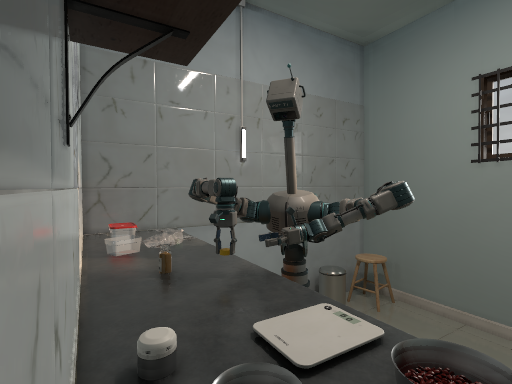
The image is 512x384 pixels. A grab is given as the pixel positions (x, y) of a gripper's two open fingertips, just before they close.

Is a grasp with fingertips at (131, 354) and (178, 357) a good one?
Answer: Yes

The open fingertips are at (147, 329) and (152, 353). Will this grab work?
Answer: No

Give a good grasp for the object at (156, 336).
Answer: [[131, 355], [181, 350]]

